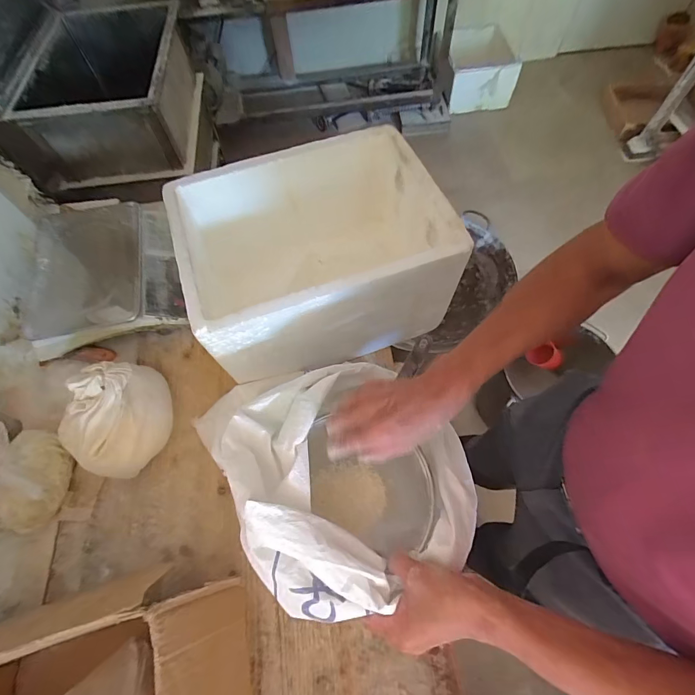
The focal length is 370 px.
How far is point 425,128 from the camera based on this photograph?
2.498m

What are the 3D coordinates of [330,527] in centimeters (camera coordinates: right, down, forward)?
(-1.9, 20.4, 41.8)

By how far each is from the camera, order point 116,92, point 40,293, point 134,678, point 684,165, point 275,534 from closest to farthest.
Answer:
point 684,165 → point 275,534 → point 134,678 → point 40,293 → point 116,92

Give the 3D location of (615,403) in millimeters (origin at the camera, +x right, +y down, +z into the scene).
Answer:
(246, 51, 340)

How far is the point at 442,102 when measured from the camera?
243.8 centimetres

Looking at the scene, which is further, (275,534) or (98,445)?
(98,445)

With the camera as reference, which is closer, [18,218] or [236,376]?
[236,376]

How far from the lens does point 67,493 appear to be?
0.710 m

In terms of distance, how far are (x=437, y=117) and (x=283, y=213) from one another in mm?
2236

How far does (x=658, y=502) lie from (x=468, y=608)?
0.197 meters

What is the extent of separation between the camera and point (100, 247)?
978 mm

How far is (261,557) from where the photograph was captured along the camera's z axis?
413 mm

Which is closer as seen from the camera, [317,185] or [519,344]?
[519,344]

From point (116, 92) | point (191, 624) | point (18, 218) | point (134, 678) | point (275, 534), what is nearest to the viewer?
point (275, 534)

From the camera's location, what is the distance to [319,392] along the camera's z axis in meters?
0.514

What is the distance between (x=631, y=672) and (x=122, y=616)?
1.666 feet

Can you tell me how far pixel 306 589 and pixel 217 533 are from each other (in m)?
0.331

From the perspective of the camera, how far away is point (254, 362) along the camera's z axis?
660mm

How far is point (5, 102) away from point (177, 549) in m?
1.782

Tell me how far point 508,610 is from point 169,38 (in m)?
2.441

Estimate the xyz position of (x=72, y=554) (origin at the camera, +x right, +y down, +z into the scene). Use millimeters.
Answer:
(-504, 378, 676)

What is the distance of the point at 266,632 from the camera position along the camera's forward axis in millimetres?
596

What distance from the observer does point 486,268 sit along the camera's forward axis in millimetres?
1268
